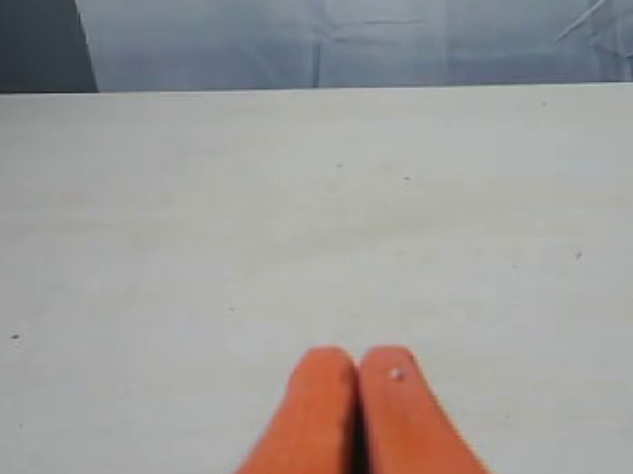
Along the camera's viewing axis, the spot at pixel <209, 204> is 55 centimeters out.
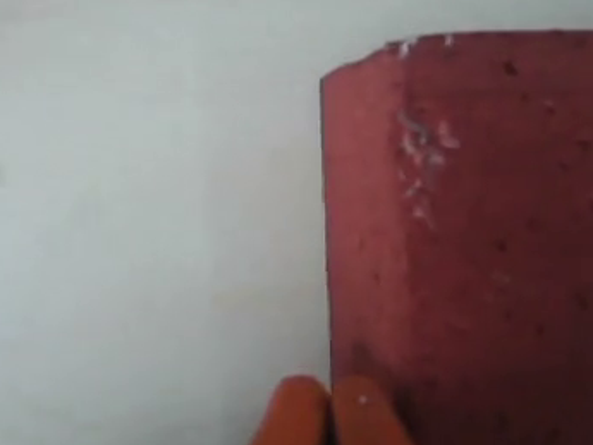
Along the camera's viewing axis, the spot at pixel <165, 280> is 15 centimeters out.
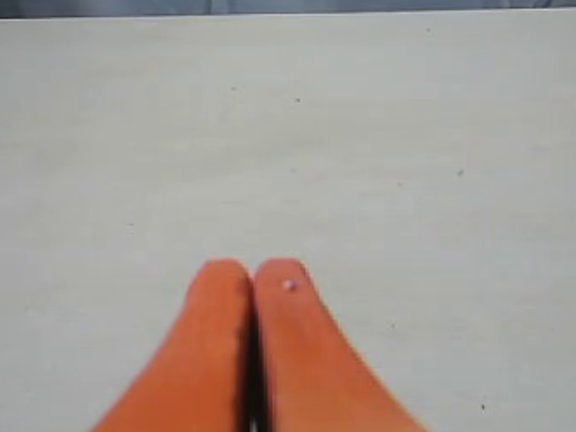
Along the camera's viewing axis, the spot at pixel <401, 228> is 44 centimeters out.
